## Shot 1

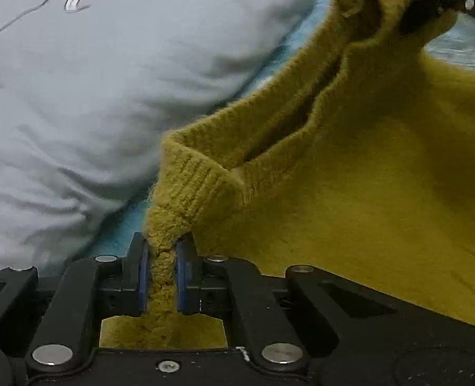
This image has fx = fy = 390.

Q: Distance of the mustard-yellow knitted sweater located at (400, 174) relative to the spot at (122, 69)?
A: 234 mm
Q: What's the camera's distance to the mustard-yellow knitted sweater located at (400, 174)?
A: 292 mm
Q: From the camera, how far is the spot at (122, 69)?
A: 287 mm
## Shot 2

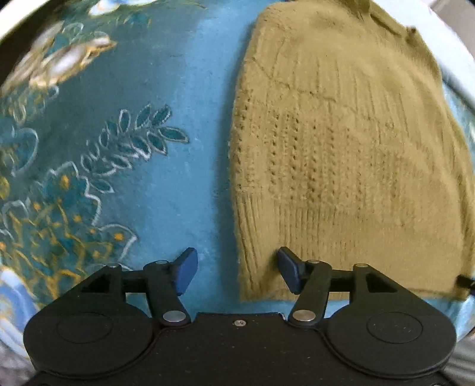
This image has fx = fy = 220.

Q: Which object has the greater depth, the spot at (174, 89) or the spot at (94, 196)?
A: the spot at (174, 89)
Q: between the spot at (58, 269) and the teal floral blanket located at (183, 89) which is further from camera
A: the teal floral blanket located at (183, 89)
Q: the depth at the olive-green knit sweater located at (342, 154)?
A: 190 mm
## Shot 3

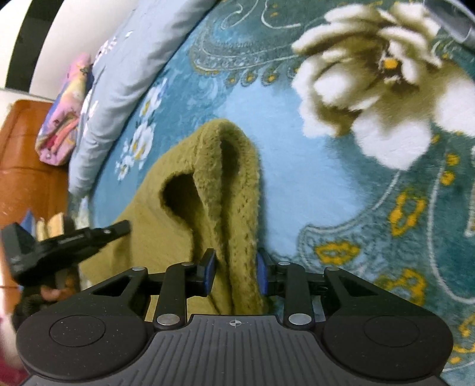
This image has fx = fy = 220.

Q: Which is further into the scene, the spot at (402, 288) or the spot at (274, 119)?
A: the spot at (274, 119)
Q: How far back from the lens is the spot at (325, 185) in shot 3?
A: 139 mm
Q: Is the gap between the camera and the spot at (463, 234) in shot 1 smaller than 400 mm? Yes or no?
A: yes
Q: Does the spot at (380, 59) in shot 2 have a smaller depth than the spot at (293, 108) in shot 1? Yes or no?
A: no
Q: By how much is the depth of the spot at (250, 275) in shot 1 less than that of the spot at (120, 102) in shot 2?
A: 81 mm
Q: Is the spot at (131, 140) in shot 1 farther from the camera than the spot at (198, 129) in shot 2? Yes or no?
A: yes
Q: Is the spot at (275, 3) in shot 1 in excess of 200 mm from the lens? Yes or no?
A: yes
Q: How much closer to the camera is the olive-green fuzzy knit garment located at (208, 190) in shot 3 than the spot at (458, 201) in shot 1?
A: 147 mm
